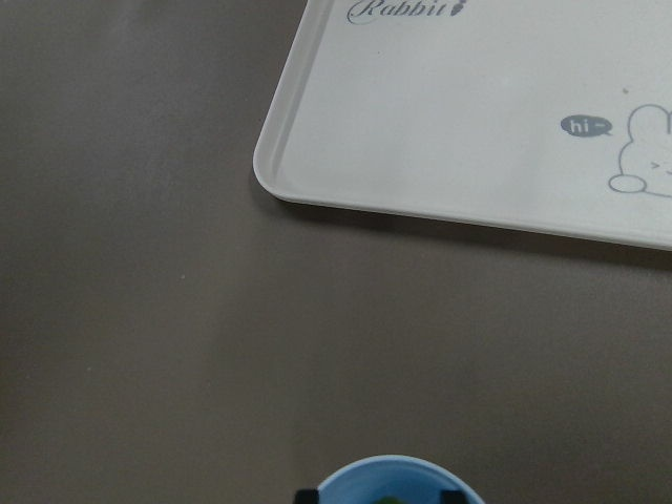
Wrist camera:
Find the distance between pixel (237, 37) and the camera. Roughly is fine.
Roughly 15 inches.

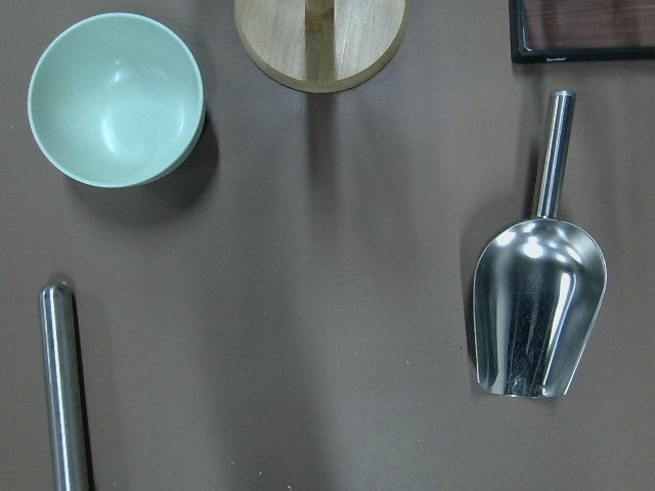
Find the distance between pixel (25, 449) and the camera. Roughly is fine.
Roughly 16 inches.

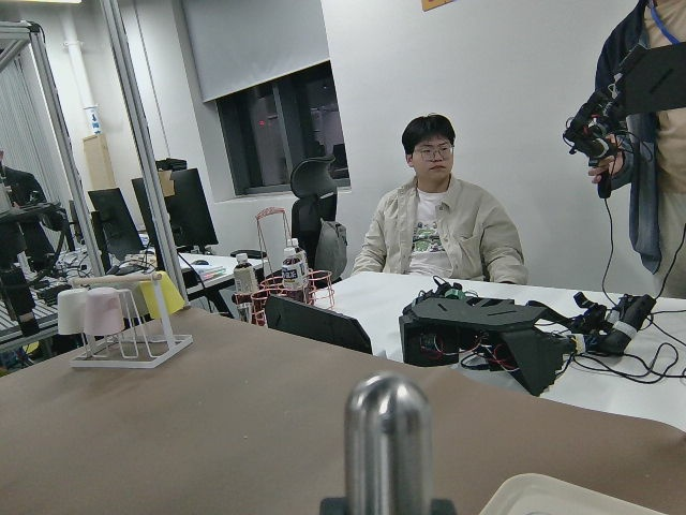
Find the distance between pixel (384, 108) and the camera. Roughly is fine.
Roughly 117 inches.

